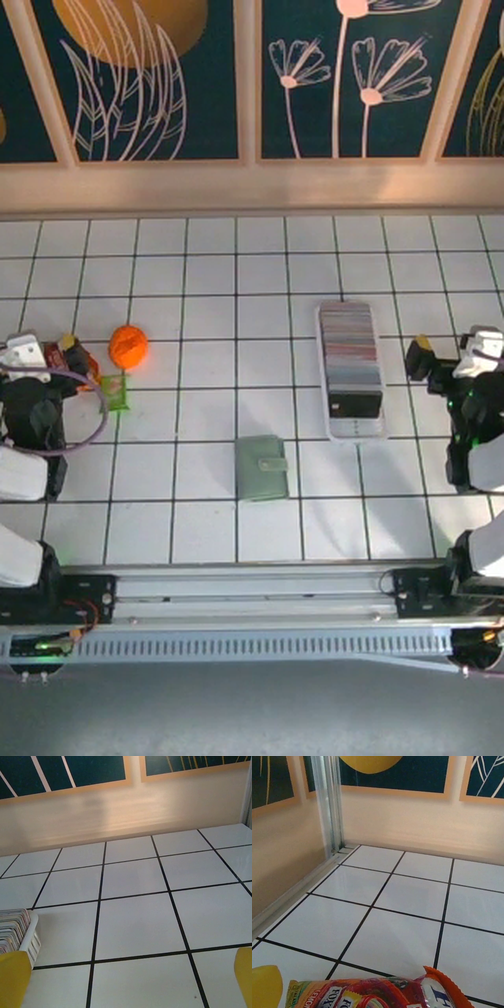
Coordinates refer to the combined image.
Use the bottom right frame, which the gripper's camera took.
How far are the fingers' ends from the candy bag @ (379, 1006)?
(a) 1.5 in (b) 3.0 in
b
